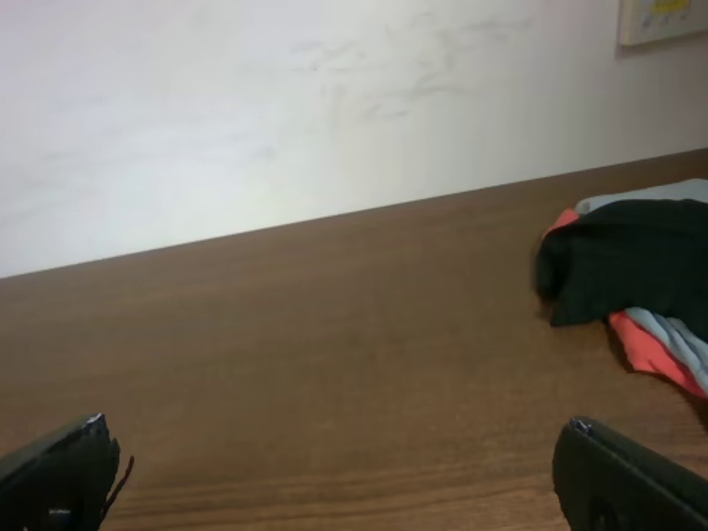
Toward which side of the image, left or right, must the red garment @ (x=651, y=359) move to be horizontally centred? Left.
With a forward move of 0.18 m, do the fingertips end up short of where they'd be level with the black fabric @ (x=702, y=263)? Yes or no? Yes.
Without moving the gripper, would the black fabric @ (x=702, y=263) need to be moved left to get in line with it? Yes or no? Yes.
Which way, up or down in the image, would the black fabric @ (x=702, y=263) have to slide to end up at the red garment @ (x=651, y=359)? Down.
